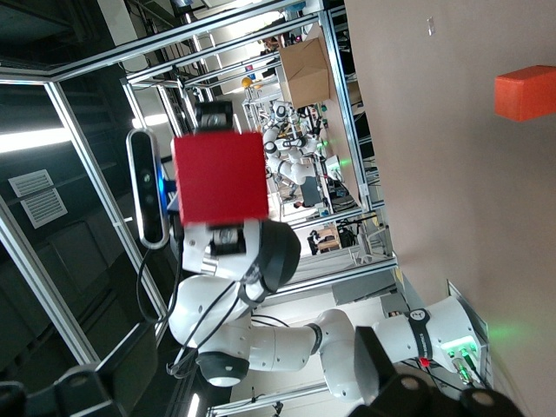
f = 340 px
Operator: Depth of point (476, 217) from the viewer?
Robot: Roughly 26.7 inches.
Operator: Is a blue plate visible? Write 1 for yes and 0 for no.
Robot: 0
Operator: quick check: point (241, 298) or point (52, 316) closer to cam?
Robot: Point (241, 298), by the look of it.
